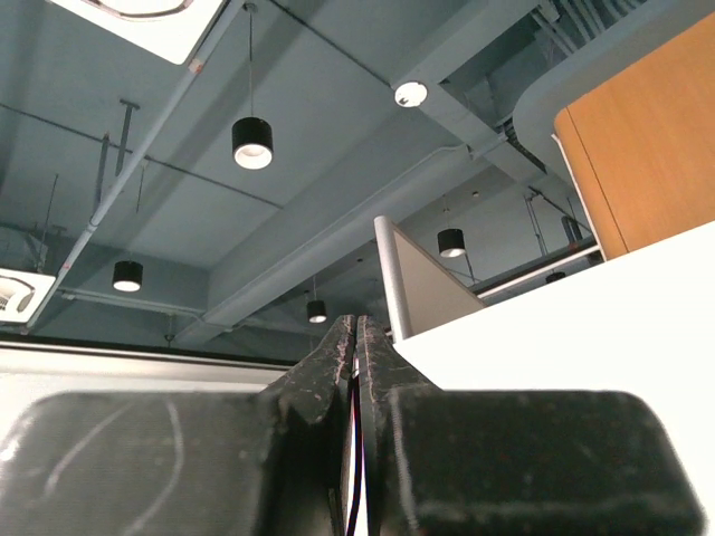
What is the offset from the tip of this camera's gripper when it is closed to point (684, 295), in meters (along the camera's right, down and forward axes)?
(0.346, 0.007, 0.307)

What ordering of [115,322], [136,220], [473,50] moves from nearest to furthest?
[473,50], [136,220], [115,322]

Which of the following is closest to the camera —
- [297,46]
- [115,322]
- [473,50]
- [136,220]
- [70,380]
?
[473,50]

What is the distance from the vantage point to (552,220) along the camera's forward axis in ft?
13.249

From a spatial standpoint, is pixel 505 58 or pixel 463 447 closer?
pixel 463 447

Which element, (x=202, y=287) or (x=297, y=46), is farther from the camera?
(x=202, y=287)

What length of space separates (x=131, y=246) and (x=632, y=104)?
417.3 cm

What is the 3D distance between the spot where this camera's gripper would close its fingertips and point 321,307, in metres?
3.875

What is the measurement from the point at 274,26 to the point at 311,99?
21.22 inches

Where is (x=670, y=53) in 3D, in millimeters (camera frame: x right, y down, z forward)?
(1073, -755, 1500)

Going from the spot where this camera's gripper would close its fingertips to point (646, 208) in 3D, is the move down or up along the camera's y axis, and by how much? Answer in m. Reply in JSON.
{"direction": "up", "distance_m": 0.231}

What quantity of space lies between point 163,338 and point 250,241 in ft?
5.082

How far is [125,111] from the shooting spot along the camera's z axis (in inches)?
107.33

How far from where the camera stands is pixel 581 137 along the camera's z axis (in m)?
1.687

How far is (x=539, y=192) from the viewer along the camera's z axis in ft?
12.654

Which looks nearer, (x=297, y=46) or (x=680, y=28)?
(x=680, y=28)

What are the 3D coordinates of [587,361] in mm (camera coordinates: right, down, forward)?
(268, 107, 516)

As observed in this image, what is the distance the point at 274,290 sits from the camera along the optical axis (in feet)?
13.641

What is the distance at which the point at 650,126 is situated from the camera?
4.925 ft

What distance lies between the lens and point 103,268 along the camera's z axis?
4191 millimetres

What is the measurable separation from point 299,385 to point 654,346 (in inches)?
19.97

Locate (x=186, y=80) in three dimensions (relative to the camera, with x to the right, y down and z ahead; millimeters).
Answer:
(-668, -729, 1665)

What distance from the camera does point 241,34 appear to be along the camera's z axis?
233.7 cm

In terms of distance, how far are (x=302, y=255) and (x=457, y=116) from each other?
1830 millimetres

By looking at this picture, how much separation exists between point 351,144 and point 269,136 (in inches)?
55.74

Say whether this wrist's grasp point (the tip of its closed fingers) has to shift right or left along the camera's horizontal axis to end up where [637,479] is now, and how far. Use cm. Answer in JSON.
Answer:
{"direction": "right", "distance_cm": 2.5}

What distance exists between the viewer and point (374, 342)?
11.3 cm
